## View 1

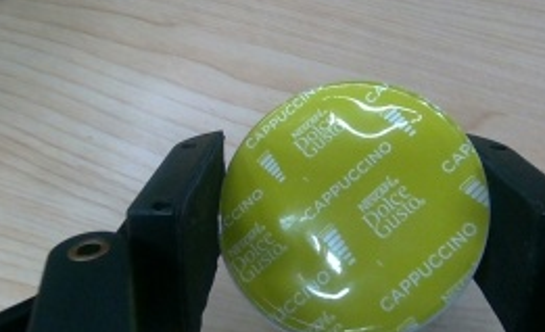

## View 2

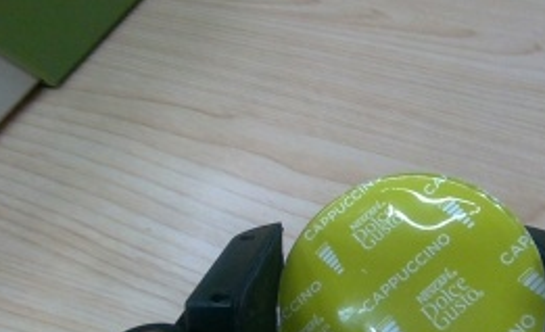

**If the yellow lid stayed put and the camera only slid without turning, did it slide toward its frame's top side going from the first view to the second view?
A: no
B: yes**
B: yes

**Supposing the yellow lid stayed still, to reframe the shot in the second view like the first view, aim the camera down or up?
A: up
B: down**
B: down

